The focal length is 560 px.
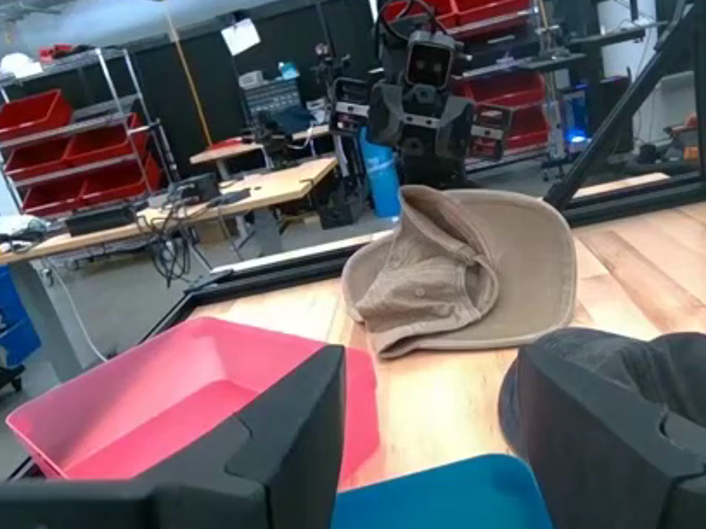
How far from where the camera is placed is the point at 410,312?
21.47 inches

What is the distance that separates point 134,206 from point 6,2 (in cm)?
337.2

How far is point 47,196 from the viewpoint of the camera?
12.965ft

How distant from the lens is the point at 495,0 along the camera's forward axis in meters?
3.51

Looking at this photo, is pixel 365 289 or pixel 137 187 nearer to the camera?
pixel 365 289

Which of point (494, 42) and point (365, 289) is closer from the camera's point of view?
point (365, 289)

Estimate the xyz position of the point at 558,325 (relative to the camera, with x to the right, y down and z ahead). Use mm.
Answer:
(185, 55, 494)

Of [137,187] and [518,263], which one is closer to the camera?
[518,263]

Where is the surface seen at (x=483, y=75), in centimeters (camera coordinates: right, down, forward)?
(82.3, -118.9, 349.6)

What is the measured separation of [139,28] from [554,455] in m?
5.00

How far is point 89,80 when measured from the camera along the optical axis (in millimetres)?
4234

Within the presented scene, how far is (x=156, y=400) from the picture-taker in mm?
544

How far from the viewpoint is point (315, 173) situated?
2240 mm

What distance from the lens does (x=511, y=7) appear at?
3503 mm

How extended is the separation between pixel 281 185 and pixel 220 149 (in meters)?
1.50

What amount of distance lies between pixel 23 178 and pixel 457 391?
419.0 centimetres

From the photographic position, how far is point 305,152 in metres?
3.52

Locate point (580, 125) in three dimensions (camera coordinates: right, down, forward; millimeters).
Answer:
(1446, -884, 3490)

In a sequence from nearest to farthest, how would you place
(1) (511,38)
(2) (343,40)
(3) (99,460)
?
1. (3) (99,460)
2. (1) (511,38)
3. (2) (343,40)

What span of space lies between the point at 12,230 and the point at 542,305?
2.51 meters

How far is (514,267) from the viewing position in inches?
21.11

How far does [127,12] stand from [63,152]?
1319mm

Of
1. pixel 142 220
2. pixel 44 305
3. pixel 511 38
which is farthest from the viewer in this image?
pixel 511 38
